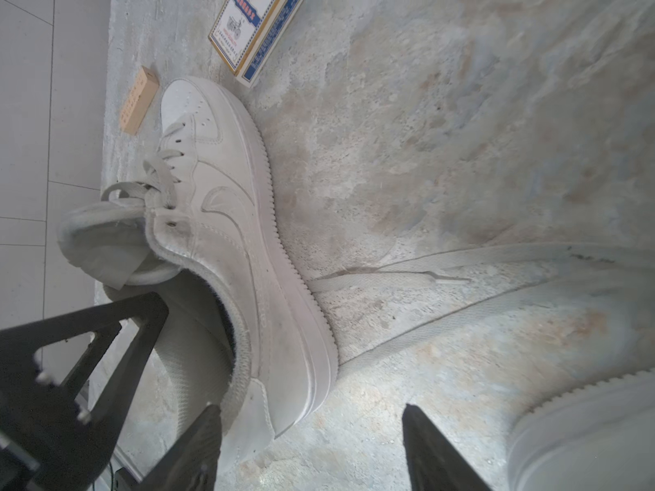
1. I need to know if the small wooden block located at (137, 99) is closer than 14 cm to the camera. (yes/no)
no
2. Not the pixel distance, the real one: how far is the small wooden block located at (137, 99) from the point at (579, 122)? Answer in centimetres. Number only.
41.8
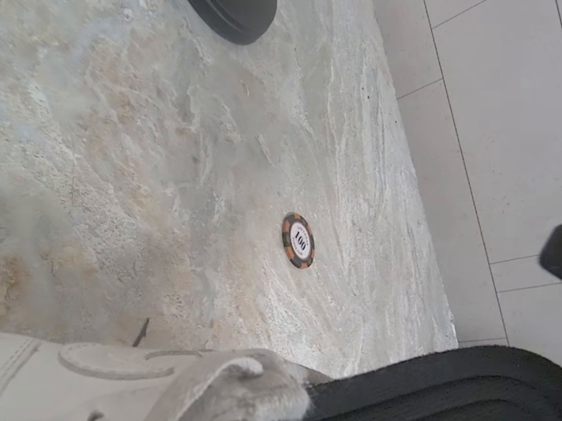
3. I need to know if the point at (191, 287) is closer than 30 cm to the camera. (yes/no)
yes
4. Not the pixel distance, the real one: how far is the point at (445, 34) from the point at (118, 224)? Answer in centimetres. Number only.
54.4
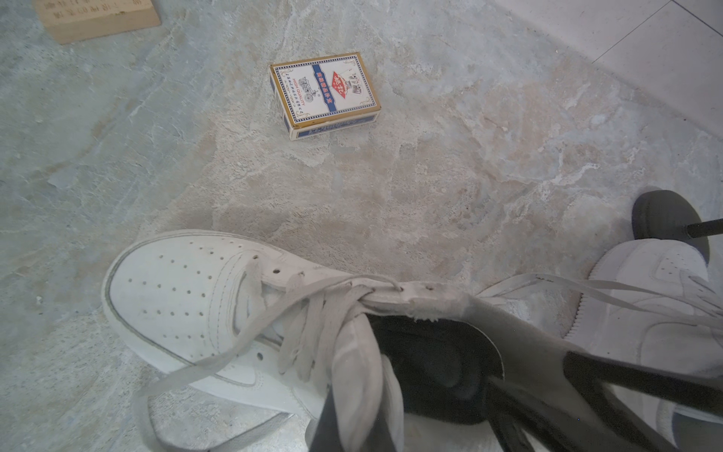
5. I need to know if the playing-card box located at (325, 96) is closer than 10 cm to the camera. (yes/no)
no
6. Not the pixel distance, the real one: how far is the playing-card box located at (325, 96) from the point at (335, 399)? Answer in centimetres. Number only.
21.7
